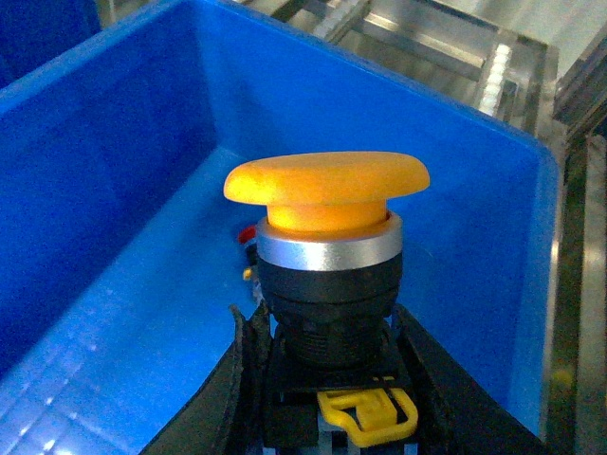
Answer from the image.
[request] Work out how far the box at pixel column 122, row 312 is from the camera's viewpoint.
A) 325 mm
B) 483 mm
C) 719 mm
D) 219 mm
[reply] A)
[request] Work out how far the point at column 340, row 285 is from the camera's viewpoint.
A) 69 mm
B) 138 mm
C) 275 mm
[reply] A)
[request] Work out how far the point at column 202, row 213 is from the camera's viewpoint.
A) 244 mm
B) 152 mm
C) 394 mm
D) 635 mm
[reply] C)
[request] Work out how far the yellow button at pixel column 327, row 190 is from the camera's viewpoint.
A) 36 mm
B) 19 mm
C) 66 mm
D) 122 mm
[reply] C)
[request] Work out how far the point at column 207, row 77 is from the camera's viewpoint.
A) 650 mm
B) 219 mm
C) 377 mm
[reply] C)
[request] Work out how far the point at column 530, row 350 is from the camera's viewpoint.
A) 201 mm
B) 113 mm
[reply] A)
